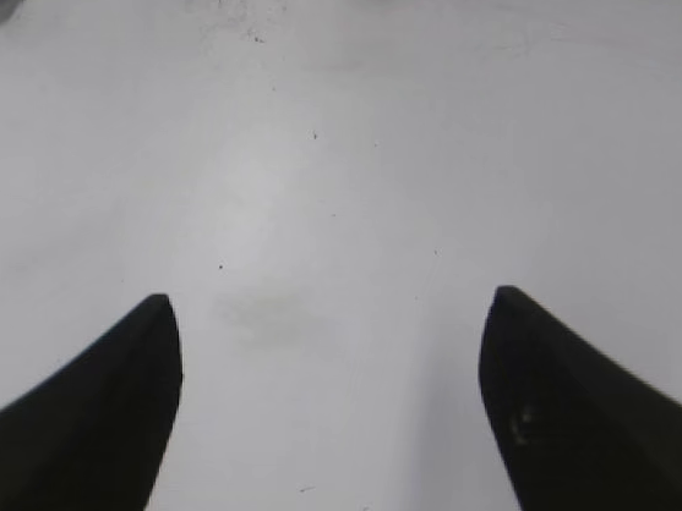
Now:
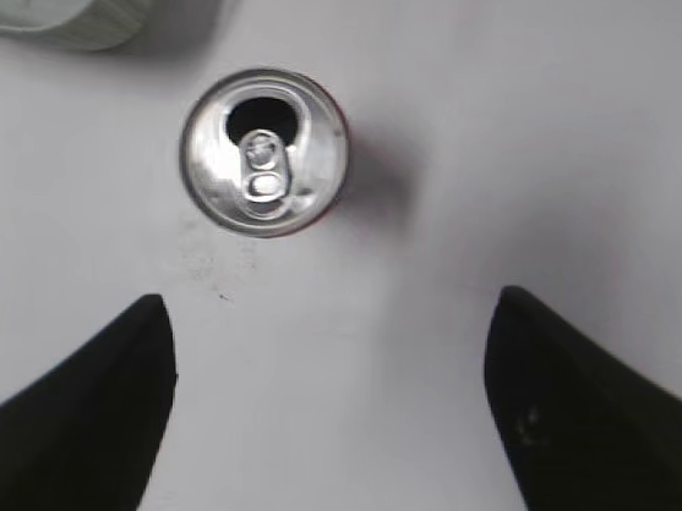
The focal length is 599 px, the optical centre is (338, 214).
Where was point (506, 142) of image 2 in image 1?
out of view
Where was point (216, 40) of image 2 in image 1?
out of view
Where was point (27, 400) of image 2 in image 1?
on the gripper
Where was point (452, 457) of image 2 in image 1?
[510, 172]
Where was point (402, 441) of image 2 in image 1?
[457, 160]
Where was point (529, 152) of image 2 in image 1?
out of view
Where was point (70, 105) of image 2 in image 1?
out of view
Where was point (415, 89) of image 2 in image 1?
out of view
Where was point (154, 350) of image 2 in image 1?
on the gripper
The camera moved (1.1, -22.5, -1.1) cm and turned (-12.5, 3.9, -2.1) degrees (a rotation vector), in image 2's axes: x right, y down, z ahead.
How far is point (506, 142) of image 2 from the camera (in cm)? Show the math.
Match in image 1: out of view, so can't triangulate
Depth ≈ 31.7 cm
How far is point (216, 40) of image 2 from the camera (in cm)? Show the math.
Match in image 1: out of view, so can't triangulate
Depth ≈ 31.8 cm
